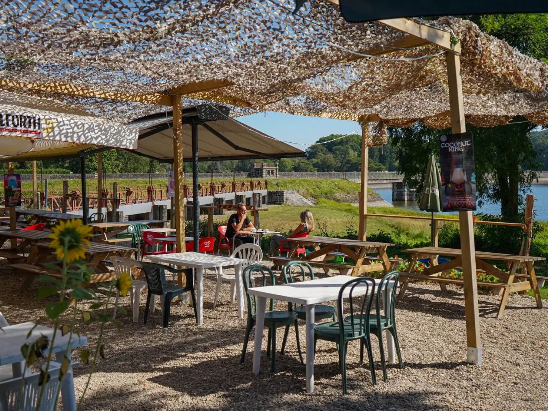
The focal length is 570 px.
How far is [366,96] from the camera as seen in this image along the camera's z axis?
650cm

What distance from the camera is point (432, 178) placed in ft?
25.1

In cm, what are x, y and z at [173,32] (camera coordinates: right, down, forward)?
(-71, -122, 409)

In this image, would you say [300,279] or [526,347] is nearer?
[526,347]

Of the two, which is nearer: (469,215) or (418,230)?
(469,215)

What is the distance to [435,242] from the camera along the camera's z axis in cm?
842

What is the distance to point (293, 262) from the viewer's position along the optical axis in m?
4.96

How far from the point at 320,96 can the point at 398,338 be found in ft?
9.24

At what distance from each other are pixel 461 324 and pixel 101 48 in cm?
436

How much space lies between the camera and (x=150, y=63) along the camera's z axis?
5.00 m

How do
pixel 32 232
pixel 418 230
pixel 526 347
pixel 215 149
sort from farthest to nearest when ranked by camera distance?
pixel 418 230, pixel 215 149, pixel 32 232, pixel 526 347

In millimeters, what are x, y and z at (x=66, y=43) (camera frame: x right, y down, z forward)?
(-1530, -1191, 4308)

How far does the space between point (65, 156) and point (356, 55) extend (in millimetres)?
8332

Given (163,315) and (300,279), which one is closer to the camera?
(163,315)

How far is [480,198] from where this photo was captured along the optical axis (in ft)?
43.6

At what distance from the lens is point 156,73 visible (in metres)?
5.33

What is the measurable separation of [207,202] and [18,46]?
2806 cm

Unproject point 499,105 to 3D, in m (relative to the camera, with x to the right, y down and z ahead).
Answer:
(2.87, -1.27, 7.18)

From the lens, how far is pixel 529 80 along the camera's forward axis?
5.45m

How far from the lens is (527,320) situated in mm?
6162

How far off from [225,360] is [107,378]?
36.5 inches

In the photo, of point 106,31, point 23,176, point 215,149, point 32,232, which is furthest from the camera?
point 23,176

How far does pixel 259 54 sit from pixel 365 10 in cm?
347
